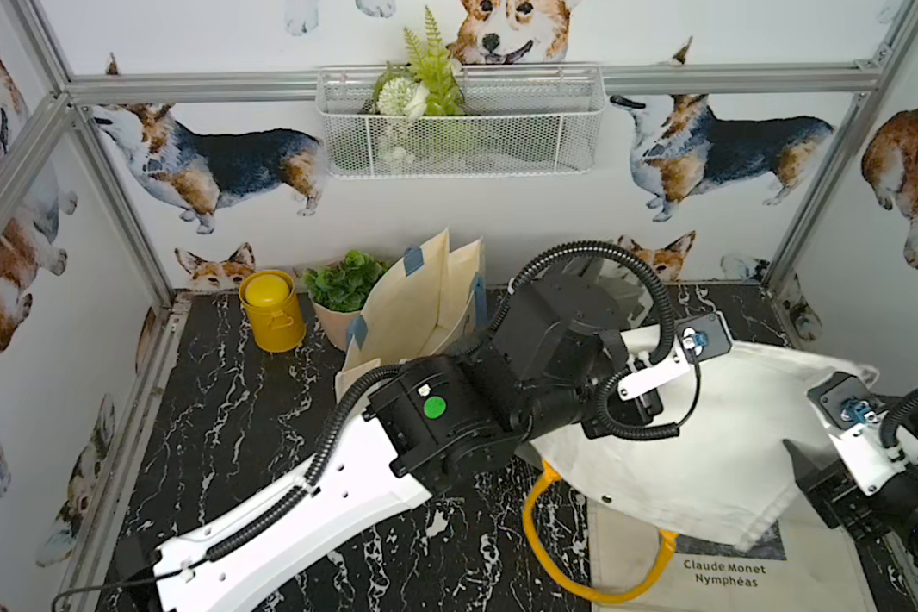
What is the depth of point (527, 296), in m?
0.408
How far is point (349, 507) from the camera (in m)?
0.408
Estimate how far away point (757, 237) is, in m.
1.202
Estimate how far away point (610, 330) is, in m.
0.407
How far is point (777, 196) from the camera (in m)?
1.139
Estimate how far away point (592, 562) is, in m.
0.885
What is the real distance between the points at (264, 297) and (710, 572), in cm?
79.9
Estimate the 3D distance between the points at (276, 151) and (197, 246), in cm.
27.1
